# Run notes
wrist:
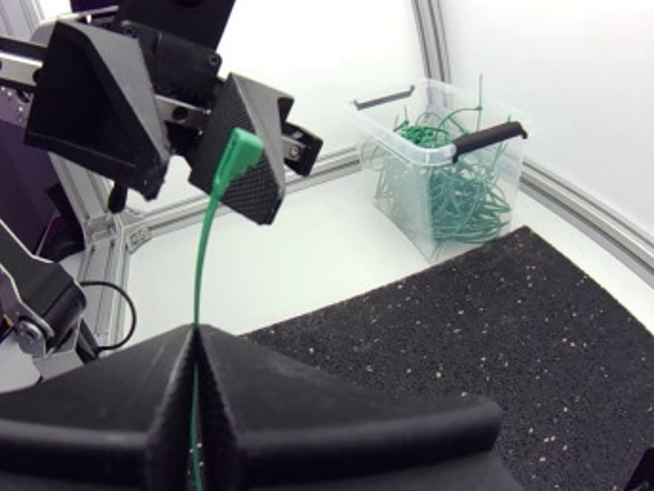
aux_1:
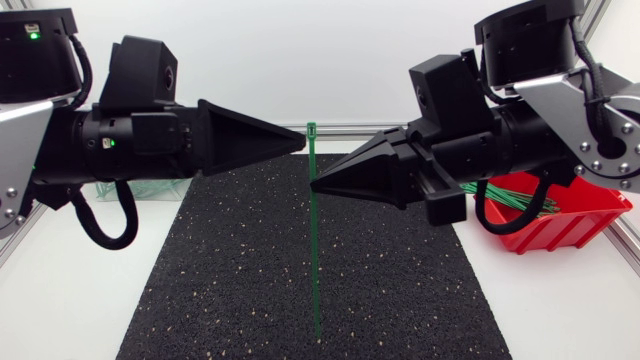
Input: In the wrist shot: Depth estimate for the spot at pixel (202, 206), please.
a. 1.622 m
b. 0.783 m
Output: b
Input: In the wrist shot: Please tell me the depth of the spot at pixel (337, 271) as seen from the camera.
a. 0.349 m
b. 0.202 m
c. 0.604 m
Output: c
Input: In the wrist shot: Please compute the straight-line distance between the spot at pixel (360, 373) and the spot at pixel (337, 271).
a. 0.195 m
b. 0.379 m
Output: a
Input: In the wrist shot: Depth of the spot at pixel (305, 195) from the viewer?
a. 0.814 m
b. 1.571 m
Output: a
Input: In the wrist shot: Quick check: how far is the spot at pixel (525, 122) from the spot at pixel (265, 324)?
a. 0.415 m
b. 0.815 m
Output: a
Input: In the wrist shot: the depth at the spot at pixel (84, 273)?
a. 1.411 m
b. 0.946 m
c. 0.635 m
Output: c
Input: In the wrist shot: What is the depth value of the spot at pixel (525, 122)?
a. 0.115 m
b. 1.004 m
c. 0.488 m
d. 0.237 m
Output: c
